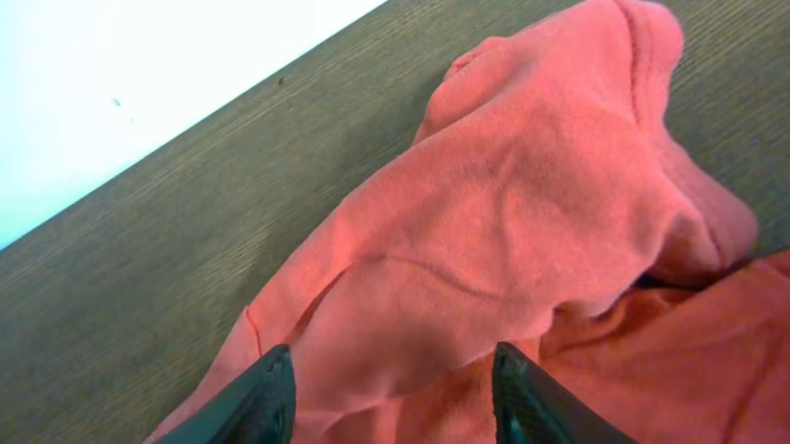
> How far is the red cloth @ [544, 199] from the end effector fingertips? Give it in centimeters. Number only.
6.3
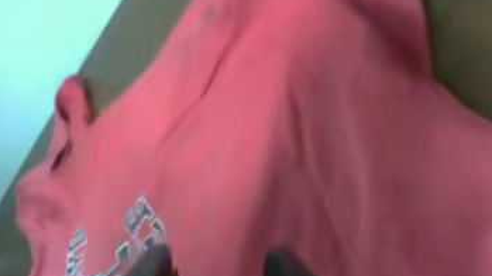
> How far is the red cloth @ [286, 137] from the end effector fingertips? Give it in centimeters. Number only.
20.5
